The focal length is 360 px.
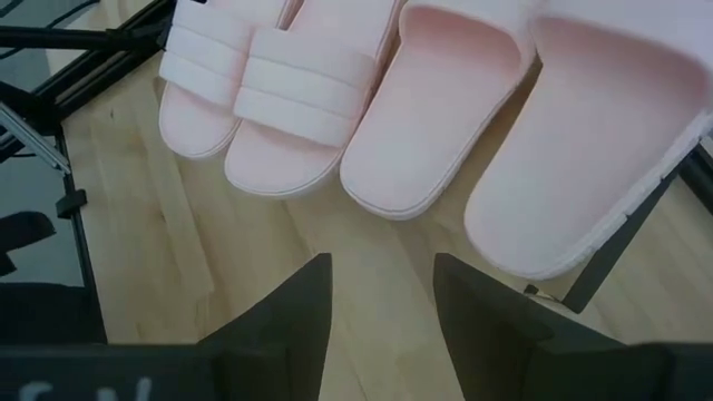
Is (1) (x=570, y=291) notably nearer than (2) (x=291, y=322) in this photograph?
No

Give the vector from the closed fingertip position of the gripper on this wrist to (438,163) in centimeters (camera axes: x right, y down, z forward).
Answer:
(4.9, -4.5, 13.8)

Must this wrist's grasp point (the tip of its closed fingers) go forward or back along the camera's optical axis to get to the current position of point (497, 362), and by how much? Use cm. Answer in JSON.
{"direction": "back", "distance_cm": 4.0}

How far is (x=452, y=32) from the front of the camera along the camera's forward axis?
244mm

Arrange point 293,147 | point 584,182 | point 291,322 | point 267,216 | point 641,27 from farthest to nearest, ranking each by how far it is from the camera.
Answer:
point 267,216
point 293,147
point 584,182
point 641,27
point 291,322

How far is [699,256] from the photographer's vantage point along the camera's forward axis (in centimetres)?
32.8

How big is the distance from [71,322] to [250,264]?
0.293m

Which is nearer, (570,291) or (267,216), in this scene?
(570,291)

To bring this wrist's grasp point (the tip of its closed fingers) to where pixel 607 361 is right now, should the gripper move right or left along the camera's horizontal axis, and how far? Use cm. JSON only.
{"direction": "right", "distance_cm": 2.1}

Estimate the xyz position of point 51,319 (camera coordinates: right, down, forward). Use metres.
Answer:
(-0.433, 0.171, 0.515)

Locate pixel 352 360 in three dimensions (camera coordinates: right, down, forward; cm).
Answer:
(0.2, 18.2, 41.0)

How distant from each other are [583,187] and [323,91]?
0.179 meters

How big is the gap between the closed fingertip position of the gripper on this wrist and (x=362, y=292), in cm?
32.5

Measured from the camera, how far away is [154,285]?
515 millimetres

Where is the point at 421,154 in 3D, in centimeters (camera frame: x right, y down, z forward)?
(4.9, -3.3, 25.1)

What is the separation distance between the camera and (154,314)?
1.656ft

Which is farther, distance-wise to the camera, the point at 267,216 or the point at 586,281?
the point at 267,216

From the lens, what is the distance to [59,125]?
0.648 m

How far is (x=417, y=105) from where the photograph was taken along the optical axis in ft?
0.850

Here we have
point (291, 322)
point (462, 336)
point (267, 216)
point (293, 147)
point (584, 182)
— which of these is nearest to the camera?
point (291, 322)

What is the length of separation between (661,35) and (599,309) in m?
0.266

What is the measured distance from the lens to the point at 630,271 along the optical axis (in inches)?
13.54

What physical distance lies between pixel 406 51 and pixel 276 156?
0.413ft

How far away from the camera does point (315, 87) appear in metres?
0.256

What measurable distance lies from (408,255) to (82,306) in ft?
1.642

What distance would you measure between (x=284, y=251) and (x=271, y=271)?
0.103 feet

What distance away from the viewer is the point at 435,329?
0.390 m
